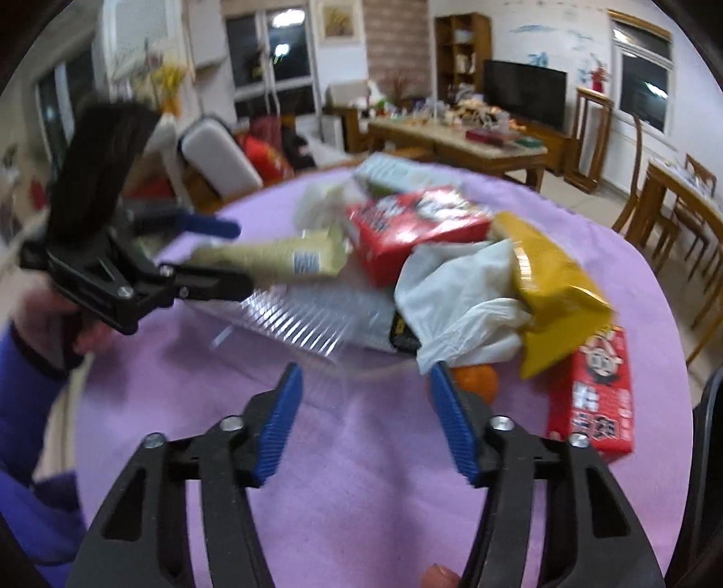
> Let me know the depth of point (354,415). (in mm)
146 millimetres
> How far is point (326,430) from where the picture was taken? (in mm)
141 millimetres
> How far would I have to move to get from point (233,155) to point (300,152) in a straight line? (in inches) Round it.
22 inches
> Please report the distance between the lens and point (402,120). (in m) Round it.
1.98 metres
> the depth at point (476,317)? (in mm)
120 millimetres
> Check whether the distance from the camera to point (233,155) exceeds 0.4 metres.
yes
